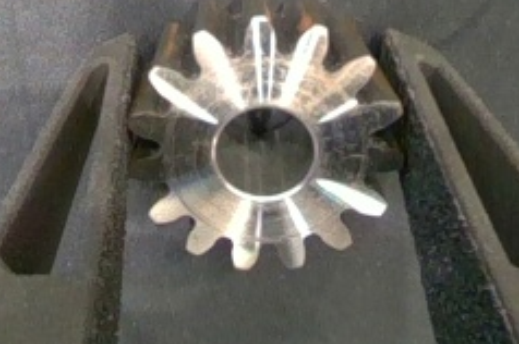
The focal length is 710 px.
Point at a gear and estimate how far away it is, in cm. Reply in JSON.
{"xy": [271, 125], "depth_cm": 10.7}
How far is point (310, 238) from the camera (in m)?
0.140
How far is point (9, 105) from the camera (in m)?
0.134
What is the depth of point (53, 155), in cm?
9.3
